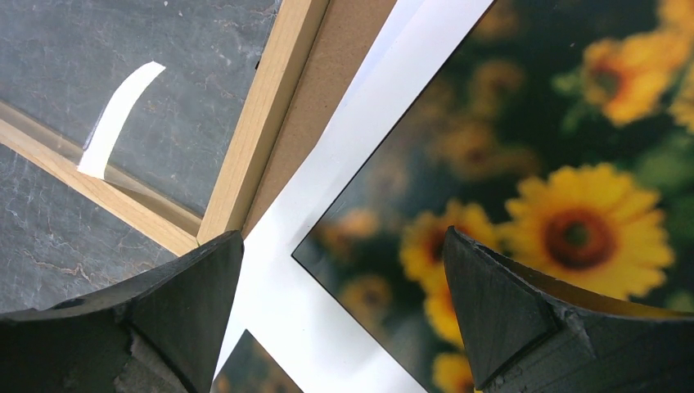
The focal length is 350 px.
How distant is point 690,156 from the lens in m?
0.129

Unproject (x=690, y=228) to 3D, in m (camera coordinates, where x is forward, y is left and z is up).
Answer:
(0.129, -0.127, -0.011)

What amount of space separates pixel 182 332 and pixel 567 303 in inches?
3.67

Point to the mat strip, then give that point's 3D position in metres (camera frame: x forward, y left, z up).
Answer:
(327, 205), at (0.176, 0.009, -0.004)

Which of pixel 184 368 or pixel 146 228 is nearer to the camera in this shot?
pixel 184 368

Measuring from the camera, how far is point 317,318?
0.179 meters

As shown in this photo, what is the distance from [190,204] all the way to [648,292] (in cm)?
22.1

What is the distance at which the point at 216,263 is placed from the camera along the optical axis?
119 millimetres

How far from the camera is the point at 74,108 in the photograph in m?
0.239

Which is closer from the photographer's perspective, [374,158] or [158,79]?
[374,158]

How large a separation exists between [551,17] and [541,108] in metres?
0.037

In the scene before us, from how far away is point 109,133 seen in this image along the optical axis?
0.747 ft

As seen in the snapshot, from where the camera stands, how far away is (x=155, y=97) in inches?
8.45

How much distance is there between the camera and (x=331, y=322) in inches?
6.97

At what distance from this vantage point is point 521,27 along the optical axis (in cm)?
14.6

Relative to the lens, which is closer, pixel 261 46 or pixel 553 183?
pixel 553 183

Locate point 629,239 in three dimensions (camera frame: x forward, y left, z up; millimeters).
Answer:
(135, -110, -16)

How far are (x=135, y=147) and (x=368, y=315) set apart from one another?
0.175 metres
